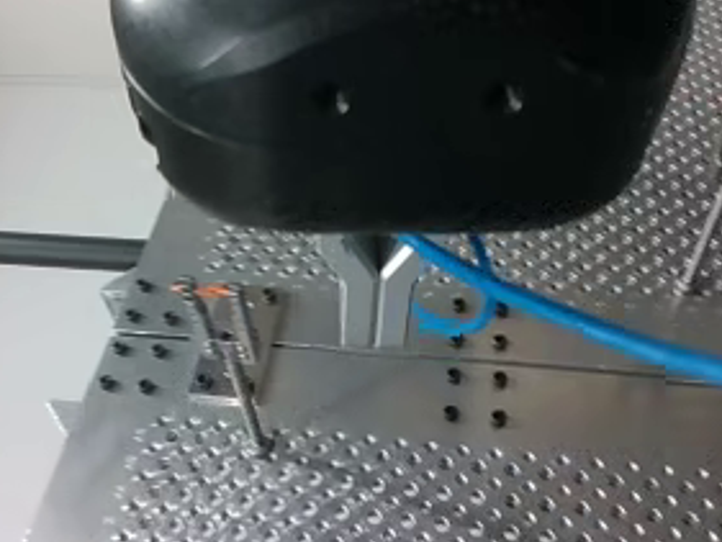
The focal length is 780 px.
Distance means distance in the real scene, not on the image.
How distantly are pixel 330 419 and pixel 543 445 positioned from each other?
0.14m

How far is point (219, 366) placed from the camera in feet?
1.78

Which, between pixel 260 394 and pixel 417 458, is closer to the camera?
pixel 417 458

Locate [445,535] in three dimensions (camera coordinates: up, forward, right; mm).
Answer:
(-156, 461, 50)

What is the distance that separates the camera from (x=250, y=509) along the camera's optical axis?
477 mm

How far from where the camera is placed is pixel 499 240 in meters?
0.61

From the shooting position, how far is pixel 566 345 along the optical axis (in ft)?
1.79

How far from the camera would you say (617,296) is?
57.1cm

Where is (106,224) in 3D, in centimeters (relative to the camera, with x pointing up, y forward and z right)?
(9.9, 164.1, -54.3)

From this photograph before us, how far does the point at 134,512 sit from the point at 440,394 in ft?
0.69

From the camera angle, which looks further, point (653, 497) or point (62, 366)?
point (62, 366)

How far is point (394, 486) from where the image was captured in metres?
0.48

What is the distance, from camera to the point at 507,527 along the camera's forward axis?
46.4cm

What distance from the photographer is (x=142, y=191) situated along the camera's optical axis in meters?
1.70

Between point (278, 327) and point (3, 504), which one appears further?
point (3, 504)

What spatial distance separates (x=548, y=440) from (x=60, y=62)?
175.5 cm

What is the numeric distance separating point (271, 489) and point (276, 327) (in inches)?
4.96
